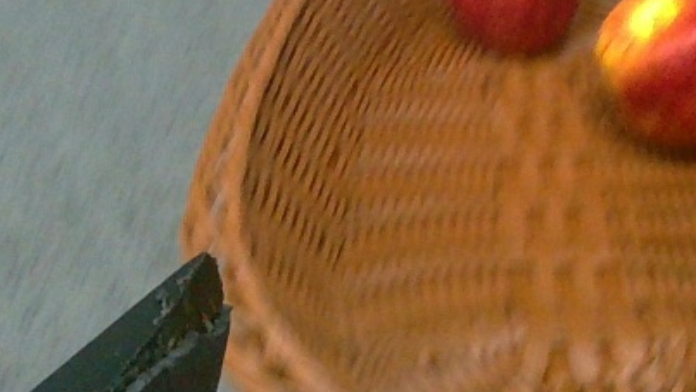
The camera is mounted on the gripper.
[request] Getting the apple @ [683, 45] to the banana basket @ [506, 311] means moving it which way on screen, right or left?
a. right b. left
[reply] b. left
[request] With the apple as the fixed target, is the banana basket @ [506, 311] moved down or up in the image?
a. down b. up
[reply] b. up
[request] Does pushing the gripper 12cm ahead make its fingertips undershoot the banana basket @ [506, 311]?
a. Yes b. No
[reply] b. No
